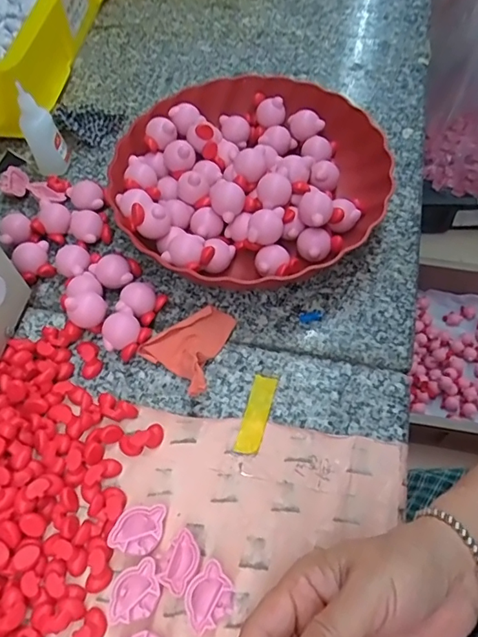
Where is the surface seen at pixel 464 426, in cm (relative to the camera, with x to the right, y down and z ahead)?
(44.8, 21.5, 100.2)

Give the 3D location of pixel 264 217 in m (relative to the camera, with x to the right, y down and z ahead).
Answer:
(0.021, -0.084, 0.419)

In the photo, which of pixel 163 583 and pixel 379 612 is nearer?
pixel 379 612

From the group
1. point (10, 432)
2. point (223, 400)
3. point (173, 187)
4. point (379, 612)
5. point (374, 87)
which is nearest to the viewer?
point (379, 612)

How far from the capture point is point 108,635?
0.989ft

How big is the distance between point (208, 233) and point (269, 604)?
288mm

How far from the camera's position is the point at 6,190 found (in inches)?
20.01

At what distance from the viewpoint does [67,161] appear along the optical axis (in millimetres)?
524

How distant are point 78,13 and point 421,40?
17.08 inches

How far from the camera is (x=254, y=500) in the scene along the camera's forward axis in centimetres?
33.6

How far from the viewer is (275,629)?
262mm

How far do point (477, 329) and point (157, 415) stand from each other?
3.491 ft

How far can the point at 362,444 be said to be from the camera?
35.5cm

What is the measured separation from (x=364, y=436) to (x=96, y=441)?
189 mm

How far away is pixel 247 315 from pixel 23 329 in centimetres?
18.9

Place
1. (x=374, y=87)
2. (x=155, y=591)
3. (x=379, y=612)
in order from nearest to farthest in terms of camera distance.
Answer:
1. (x=379, y=612)
2. (x=155, y=591)
3. (x=374, y=87)

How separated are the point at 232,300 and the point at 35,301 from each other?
0.576 feet

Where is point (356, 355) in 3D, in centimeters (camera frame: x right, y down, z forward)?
(9.4, 3.0, 40.2)

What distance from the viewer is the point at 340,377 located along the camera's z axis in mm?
384

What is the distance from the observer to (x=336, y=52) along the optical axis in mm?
623

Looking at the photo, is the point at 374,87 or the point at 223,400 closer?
the point at 223,400

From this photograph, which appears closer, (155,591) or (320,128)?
(155,591)

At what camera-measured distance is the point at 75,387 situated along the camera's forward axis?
38.0cm
